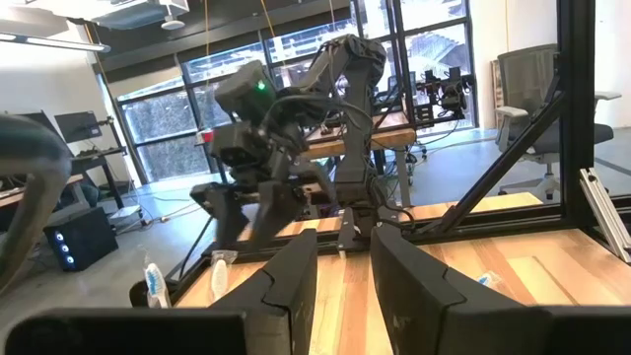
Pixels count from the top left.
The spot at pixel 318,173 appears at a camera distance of 0.3m.
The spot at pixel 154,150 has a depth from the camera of 5.0m.
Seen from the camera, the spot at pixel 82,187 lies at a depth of 3.6m.
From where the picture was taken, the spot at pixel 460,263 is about 0.5m away.
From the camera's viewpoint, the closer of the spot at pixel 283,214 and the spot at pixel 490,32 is the spot at pixel 283,214.
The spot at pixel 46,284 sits 2.9m from the camera.
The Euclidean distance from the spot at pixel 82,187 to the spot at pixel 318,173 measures 4.2m.
